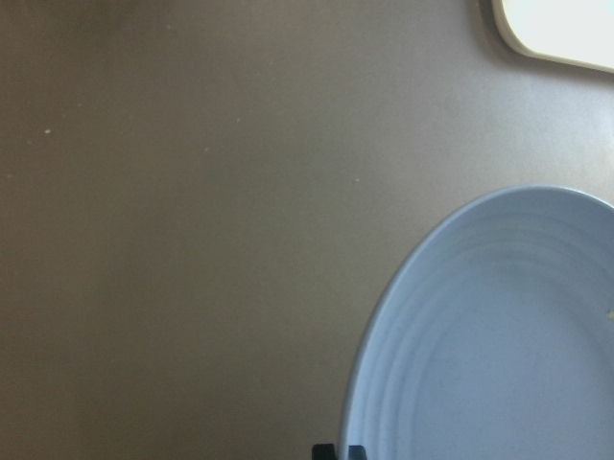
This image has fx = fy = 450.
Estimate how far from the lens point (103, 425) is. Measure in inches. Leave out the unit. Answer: 8.2
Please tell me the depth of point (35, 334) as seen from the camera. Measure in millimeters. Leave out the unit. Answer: 202
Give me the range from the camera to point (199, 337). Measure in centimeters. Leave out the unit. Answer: 23.2
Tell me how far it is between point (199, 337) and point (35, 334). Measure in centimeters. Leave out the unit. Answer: 7.4
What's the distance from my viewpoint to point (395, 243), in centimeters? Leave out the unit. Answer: 29.3
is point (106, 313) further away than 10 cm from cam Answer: yes
